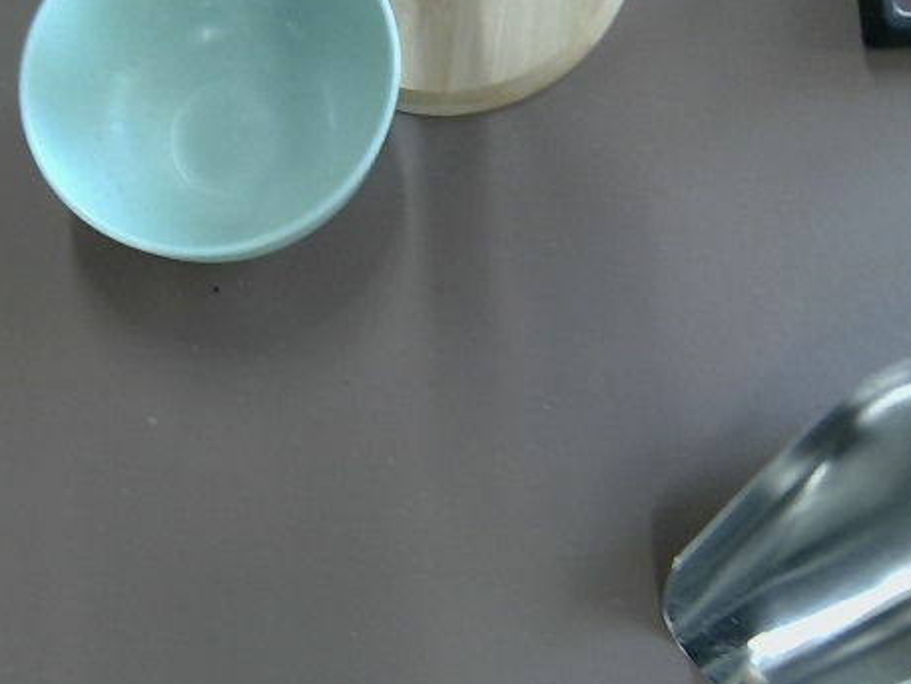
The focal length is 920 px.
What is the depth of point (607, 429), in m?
0.349
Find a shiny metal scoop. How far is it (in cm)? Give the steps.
Position in the image: (846, 579)
Edge pixels: (810, 431), (910, 683)
Size in pixels = √((910 − 810)² + (683 − 431)²) = 271 px
Actual size ≈ 9.3 cm
Distance from the camera = focal length × actual size ÷ size in pixels = 920 × 9.3 ÷ 271 = 31.6 cm
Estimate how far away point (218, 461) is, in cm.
36.0
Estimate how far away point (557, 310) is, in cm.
35.6
